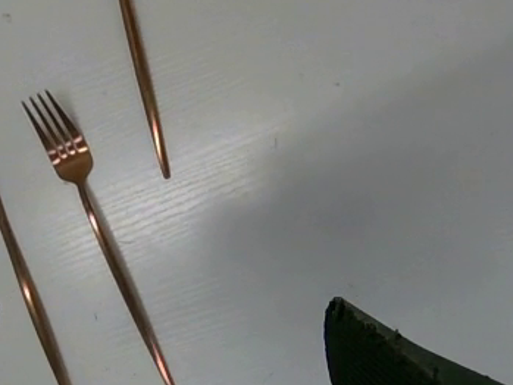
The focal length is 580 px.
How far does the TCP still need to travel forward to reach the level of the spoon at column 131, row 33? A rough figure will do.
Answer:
About 25 centimetres along the axis.
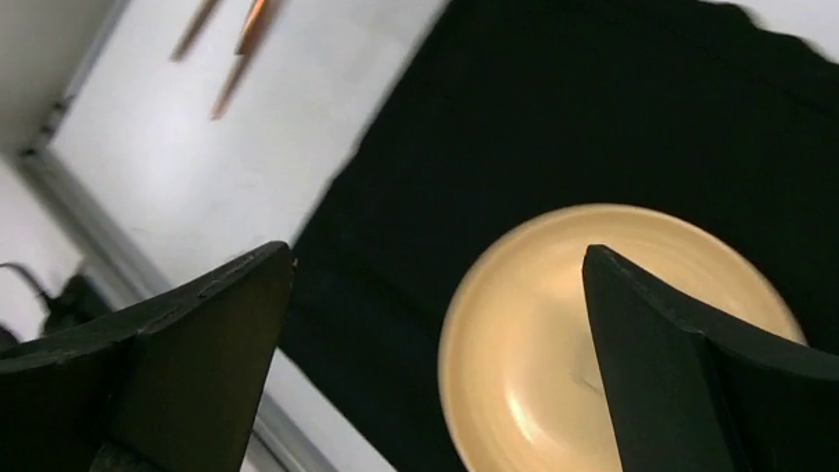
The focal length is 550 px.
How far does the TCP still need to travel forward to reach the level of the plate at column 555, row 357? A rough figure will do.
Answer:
About 5 centimetres along the axis.
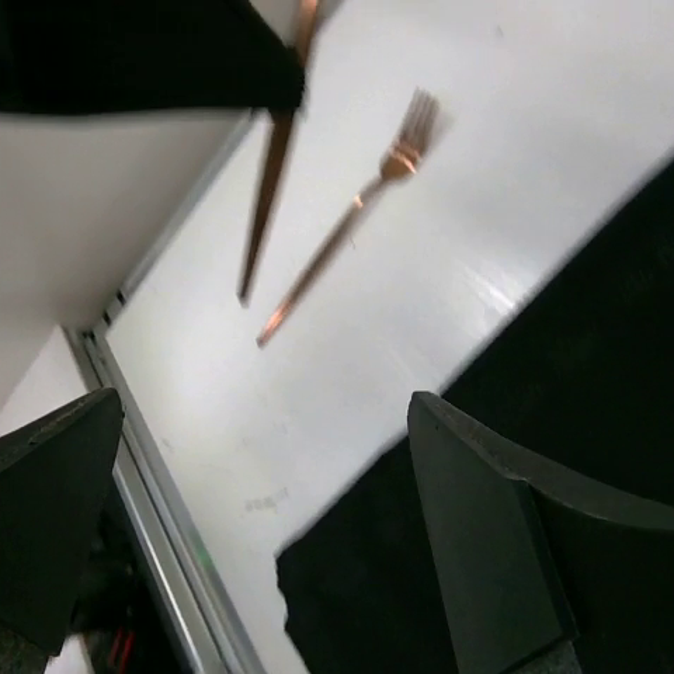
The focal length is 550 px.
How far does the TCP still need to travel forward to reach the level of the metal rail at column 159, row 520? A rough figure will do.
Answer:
About 10 centimetres along the axis.
